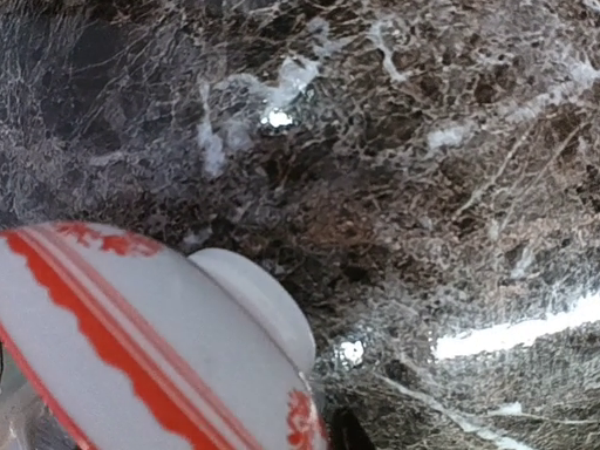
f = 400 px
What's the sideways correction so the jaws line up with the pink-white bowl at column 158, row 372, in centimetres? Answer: left: 2.2 cm
